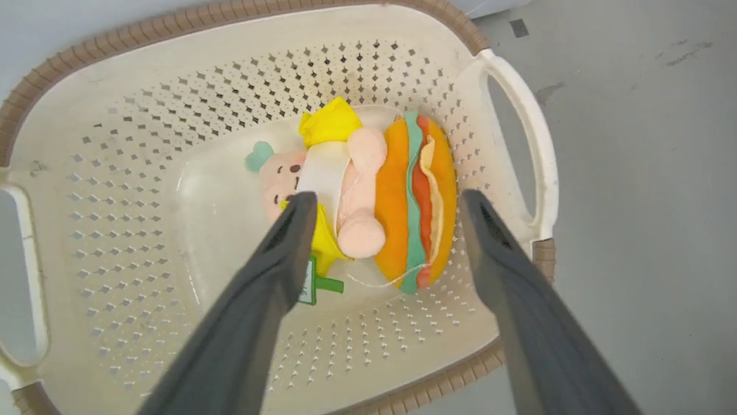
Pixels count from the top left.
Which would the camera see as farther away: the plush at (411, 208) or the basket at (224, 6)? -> The plush is further away.
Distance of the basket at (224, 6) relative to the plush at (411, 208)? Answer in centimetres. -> I get 18 centimetres.
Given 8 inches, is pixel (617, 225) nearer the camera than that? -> No.
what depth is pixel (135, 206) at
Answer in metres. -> Approximately 0.31 metres.
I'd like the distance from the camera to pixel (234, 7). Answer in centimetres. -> I'd estimate 21 centimetres.
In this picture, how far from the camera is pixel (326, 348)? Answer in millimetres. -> I'd estimate 276 millimetres.
